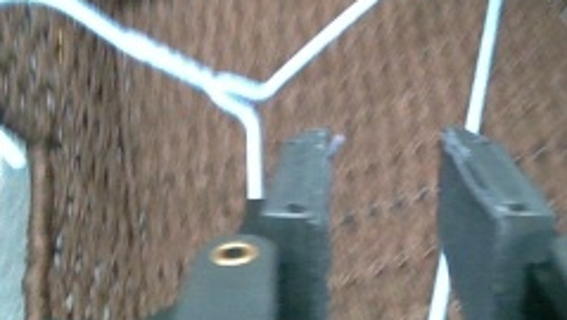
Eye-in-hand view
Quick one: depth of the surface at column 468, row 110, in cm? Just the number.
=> 25.2
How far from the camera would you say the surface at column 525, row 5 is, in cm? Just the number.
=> 27.2
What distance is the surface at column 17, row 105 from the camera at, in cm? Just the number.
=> 20.2
